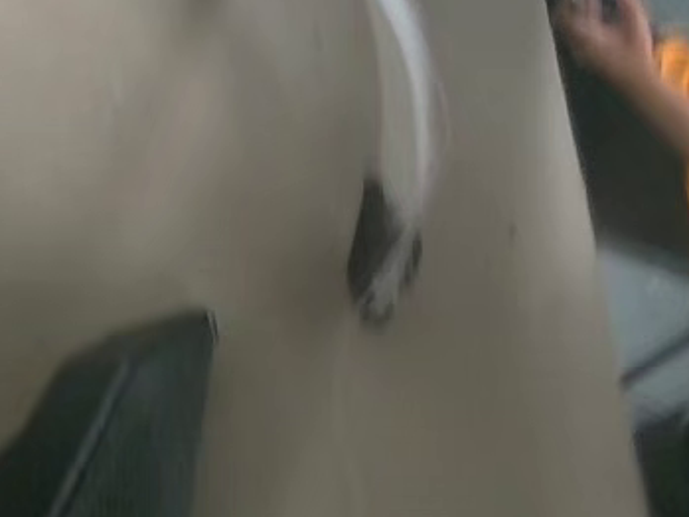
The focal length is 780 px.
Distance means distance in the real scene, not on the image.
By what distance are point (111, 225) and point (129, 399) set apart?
39 millimetres

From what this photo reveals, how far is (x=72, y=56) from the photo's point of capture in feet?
0.380

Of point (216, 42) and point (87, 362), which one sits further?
point (216, 42)

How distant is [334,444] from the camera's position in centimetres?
10.3

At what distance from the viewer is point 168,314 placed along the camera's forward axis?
90 mm

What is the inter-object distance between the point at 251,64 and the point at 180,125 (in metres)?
0.020

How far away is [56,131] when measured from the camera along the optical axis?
10.8 centimetres

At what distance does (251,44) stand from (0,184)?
0.051 meters

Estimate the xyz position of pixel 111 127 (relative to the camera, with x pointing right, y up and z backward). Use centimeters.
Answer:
(-3.3, 1.8, -11.3)

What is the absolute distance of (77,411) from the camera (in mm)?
70

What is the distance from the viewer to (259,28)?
137mm

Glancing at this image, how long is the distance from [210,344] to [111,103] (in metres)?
0.043

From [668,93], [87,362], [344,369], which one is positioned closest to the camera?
[87,362]

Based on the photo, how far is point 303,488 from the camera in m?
0.097

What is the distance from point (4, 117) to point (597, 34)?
859 mm

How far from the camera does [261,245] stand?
0.369 feet

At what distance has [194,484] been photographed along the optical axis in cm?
8.9

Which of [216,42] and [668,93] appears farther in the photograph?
[668,93]

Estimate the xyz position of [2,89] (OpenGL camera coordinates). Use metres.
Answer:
(-0.045, 0.022, -0.107)

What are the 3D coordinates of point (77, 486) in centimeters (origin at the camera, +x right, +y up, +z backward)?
(-2.1, -1.8, -6.3)

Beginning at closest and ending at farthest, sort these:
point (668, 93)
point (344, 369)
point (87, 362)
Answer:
point (87, 362) < point (344, 369) < point (668, 93)
